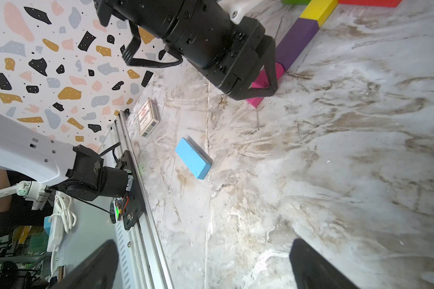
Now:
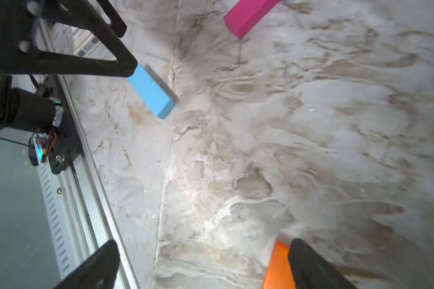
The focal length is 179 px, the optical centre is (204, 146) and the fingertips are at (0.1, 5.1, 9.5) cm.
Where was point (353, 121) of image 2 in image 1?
[373, 168]
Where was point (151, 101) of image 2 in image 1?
[192, 165]
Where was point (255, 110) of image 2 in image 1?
[277, 165]
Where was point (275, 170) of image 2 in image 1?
[303, 222]
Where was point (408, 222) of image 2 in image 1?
out of view
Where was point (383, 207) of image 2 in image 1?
[432, 263]
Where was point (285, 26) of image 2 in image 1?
[292, 91]
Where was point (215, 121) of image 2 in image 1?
[244, 178]
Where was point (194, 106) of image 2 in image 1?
[225, 166]
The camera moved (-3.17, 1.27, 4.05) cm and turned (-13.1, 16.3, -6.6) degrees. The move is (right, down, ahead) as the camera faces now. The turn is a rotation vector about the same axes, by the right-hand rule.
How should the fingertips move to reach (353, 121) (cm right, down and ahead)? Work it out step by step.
Same point in image 1: (373, 168)
Lens distortion: small
Without the rotation = (373, 168) rotated by (13.1, -16.3, 6.6) degrees = (294, 140)
Disparity in x = 294 - 353 = -59 px
Pixels from centre = 294 - 204 = 90 px
Depth = (focal length * move right - pixels from centre * move ahead) / disparity = (179 * (-3.17) - 90 * 4.05) / (-59) = (-567.43 - 364.5) / (-59) = -931.93 / (-59) = 15.8 cm
Right of the camera = (x - centre x) * depth / focal length = (353 - 204) * 15.8 / 179 = 13.2 cm
Down from the camera = (y - centre y) * depth / focal length = (121 - 146) * 15.8 / 179 = -2.2 cm
Offset = (right, down, depth) - fingertips = (13.2, -2.2, 15.8) - (0.1, 5.1, 9.5) = (13.1, -7.3, 6.3) cm
Would the fingertips close on that exact spot? no
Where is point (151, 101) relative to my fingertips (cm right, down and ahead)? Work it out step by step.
Same point in image 1: (192, 165)
Lens distortion: small, but non-square pixels can throw off triangulation
Depth by eye ≈ 23.4 cm
Right of the camera ≈ -7.0 cm
Down from the camera ≈ -5.6 cm
Offset = (right, down, depth) - fingertips = (-7.0, -5.6, 23.4) - (0.1, 5.1, 9.5) = (-7.1, -10.7, 13.9) cm
Would the fingertips close on that exact spot? no
